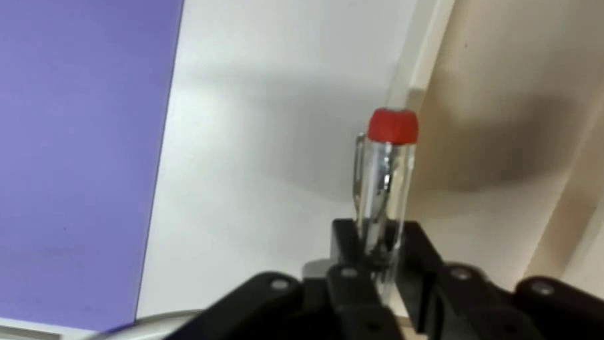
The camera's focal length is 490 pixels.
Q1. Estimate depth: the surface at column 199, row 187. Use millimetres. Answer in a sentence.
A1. In this image, the depth of the surface at column 199, row 187 is roughly 201 millimeters.

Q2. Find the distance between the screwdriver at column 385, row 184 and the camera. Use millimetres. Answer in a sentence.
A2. The screwdriver at column 385, row 184 is at a depth of 151 millimeters.

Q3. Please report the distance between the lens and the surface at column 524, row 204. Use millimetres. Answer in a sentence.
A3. The distance between the lens and the surface at column 524, row 204 is 214 millimeters.

